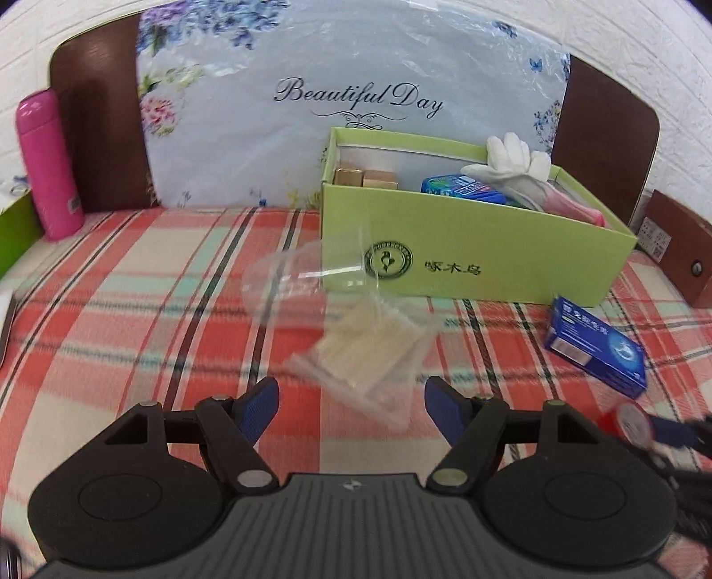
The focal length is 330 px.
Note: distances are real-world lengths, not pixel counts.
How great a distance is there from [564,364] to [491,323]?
2.77 inches

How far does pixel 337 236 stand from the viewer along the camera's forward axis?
219 millimetres

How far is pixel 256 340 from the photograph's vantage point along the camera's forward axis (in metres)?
0.212

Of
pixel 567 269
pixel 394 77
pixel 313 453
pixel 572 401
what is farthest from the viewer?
pixel 394 77

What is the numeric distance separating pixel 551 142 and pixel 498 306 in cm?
23.9

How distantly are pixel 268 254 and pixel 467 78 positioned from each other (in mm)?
274

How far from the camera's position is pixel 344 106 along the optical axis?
0.297 metres

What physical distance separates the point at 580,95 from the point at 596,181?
0.128 metres

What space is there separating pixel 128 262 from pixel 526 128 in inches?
17.65

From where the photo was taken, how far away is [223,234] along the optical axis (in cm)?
30.3

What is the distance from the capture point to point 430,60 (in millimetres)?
264

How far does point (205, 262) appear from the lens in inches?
10.52

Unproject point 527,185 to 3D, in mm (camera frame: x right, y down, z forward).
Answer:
(162, -107, 261)

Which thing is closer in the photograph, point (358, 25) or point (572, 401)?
point (572, 401)

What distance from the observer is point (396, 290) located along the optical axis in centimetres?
25.2

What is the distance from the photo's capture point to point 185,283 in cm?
24.6

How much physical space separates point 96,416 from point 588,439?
24.0cm

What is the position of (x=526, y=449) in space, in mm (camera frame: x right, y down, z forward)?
(103, 87, 161)

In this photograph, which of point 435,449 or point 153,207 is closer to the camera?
point 435,449

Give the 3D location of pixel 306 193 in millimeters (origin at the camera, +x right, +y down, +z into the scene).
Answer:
(-52, -124, 363)

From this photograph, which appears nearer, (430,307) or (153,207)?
(430,307)

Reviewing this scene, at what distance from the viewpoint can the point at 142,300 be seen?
22.6 centimetres

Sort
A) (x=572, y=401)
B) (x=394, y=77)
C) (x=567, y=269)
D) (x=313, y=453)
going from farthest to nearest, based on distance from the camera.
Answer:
1. (x=394, y=77)
2. (x=567, y=269)
3. (x=572, y=401)
4. (x=313, y=453)
